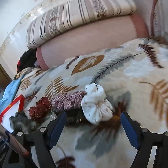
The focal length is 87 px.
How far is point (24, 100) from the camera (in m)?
0.355
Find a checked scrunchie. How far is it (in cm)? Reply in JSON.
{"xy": [67, 100], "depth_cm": 20.3}
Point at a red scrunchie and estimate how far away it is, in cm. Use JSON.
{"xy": [41, 107], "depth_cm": 22.7}
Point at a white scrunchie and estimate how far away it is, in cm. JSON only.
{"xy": [96, 108], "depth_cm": 16.8}
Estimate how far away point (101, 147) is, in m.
0.143
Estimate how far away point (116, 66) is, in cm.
29.2
